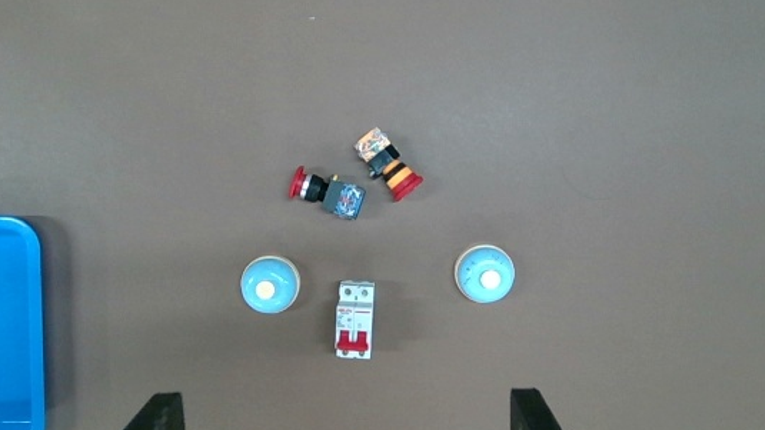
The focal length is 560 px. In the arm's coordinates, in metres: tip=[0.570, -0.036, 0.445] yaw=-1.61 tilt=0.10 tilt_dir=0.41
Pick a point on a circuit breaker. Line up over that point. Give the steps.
Circuit breaker: pixel (353, 320)
Where the gripper would land: (387, 241)
Offset right in the picture ≈ -0.033 m
Offset up in the picture ≈ -0.072 m
Picture right, in the arm's axes = (cos(yaw), sin(yaw)) = (cos(-1.61), sin(-1.61)) = (-0.039, -0.999)
Picture up, in the arm's axes = (-sin(yaw), cos(yaw)) = (0.999, -0.039)
Move = offset right * picture right + offset up * picture up = -0.033 * (-0.039, -0.999) + (-0.072) * (0.999, -0.039) = (-0.071, 0.036) m
Goal = tip + move = (0.570, -0.036) + (-0.071, 0.036) = (0.499, 0.000) m
Length of the move = sqrt((-0.071)^2 + 0.036^2) = 0.080 m
Lined up to begin with (within 0.02 m)? 0.080 >= 0.02, so no
